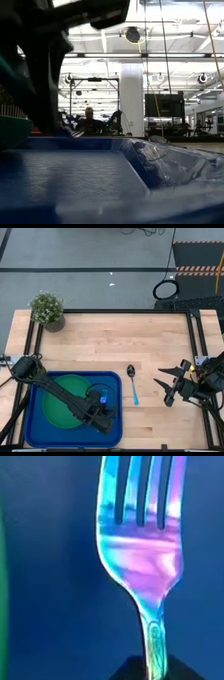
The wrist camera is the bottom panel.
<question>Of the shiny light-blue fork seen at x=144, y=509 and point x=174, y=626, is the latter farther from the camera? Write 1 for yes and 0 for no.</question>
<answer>1</answer>
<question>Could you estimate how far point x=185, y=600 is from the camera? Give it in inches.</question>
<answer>6 inches</answer>
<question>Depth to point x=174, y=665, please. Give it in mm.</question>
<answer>93 millimetres</answer>
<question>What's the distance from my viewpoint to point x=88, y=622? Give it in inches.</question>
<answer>6 inches</answer>
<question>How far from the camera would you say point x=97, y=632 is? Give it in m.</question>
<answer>0.14 metres</answer>
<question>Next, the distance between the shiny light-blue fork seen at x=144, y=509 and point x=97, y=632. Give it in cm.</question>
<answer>6 centimetres</answer>
